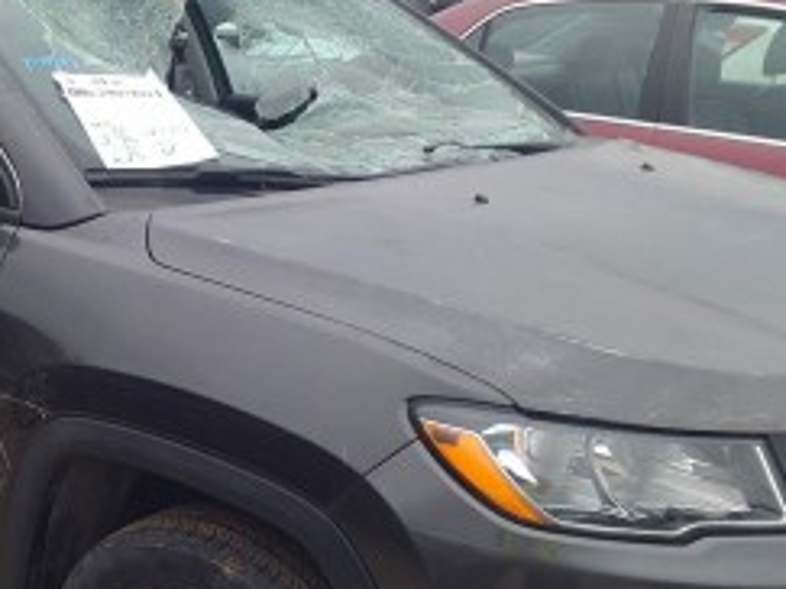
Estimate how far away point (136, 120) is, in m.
2.973
